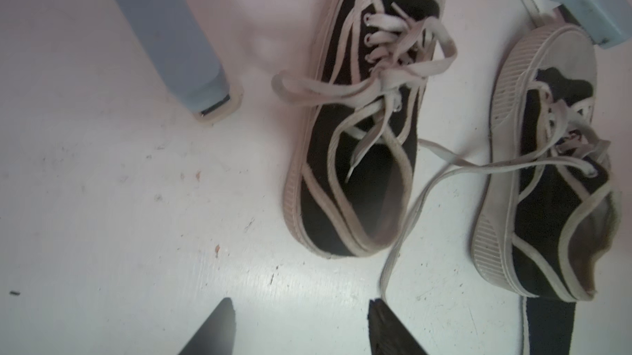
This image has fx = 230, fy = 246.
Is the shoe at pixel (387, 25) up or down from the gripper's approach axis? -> Up.
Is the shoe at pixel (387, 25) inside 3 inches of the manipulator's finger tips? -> No.
